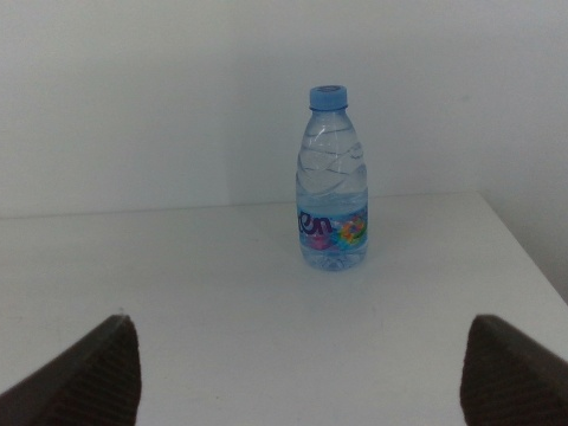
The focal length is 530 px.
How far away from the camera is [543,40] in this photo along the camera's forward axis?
0.574 m

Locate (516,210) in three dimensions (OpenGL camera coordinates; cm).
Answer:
(28.2, 0.4, -65.9)

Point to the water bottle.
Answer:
(336, 184)

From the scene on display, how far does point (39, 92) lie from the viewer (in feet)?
1.956

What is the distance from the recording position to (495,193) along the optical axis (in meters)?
0.650

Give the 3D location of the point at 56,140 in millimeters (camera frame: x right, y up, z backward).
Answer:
(-266, 85, -622)

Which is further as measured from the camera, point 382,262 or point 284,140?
point 284,140

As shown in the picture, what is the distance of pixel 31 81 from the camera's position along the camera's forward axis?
1.936ft

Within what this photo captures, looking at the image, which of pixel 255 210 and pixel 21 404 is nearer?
pixel 21 404

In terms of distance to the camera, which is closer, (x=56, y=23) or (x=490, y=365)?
(x=490, y=365)

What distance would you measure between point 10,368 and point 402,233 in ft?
1.272

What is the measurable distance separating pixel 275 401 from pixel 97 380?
0.957 ft

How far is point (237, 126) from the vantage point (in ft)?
2.016

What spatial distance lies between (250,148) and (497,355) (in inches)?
21.33

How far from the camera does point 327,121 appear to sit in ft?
1.506

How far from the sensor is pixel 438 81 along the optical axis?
593 millimetres

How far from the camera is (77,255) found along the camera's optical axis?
57.0 cm

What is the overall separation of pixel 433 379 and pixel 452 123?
0.331 metres
